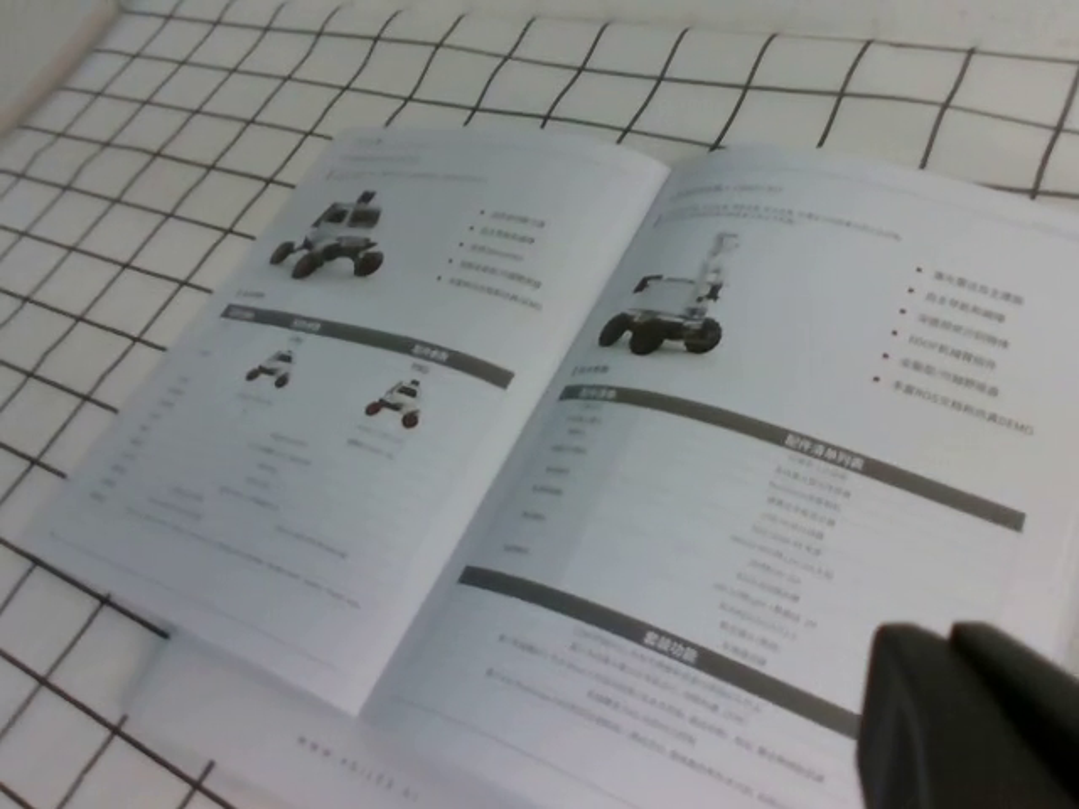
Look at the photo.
What is the true length of the page near (x=275, y=501), not its size in pixels?
=> 28.1 cm
How far is the black grid near (x=171, y=125) away from the page near (x=275, y=501)?
=> 29.7 cm
In this image, which is closer: the page near (x=275, y=501) or the black grid?
=> the page
